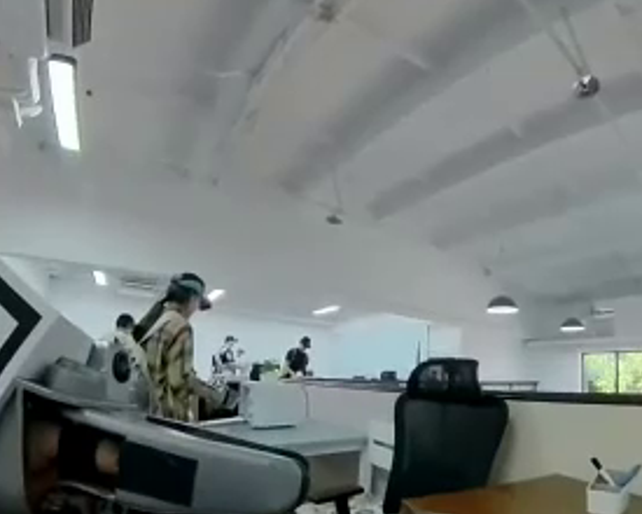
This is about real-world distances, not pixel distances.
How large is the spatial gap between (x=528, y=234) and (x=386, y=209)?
7.648 ft

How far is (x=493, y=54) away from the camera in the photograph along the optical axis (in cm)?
252.8

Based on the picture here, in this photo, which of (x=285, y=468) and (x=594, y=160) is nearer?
(x=285, y=468)

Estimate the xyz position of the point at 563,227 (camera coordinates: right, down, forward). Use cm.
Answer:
(366.5, -61.6, 468.8)

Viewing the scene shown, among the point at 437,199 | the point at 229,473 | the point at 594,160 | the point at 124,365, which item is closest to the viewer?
the point at 229,473

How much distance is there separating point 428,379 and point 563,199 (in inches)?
170.82

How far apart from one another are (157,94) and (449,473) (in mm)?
3913

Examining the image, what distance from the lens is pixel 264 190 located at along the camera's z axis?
204.44 inches

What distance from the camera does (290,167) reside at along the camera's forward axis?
4.759 m

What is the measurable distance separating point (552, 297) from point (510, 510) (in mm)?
6806

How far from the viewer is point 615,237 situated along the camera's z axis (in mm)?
4445

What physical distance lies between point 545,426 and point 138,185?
4972 mm

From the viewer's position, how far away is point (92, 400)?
15.7 cm

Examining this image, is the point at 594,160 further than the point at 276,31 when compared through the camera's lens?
Yes

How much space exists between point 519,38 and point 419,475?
3033mm

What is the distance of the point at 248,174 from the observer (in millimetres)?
4928

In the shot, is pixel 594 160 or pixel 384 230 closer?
pixel 594 160

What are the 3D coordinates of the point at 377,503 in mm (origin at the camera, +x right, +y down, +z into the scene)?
(221, 1176, 1423)

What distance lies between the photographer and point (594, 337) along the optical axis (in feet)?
16.875

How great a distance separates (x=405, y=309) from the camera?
580.5cm

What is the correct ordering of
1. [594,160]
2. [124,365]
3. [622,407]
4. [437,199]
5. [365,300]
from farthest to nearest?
[365,300]
[437,199]
[594,160]
[622,407]
[124,365]

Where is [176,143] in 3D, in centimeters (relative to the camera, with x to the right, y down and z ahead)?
(-165.8, -130.7, 413.6)

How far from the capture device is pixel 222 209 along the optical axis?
16.280ft
